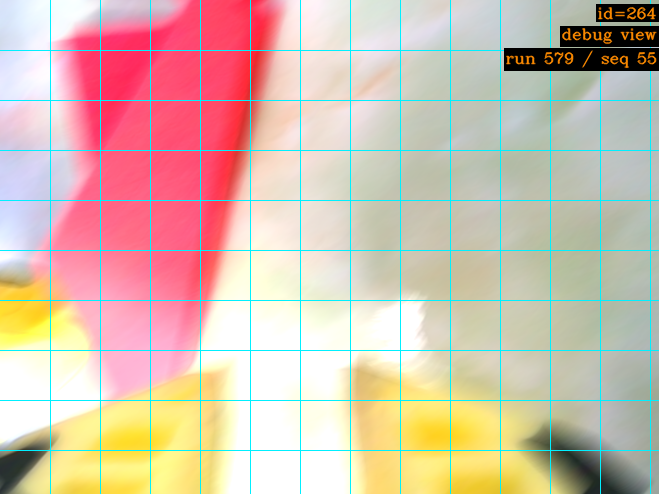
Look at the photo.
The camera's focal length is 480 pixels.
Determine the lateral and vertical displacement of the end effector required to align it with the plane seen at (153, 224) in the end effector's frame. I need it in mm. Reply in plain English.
Aligning the claw with the plane seen at (153, 224) in the gripper's frame takes 36 mm left and 11 mm up.
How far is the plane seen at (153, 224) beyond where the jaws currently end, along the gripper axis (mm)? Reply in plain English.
The fingertips would come level with the plane seen at (153, 224) after a forward move of 48 mm.
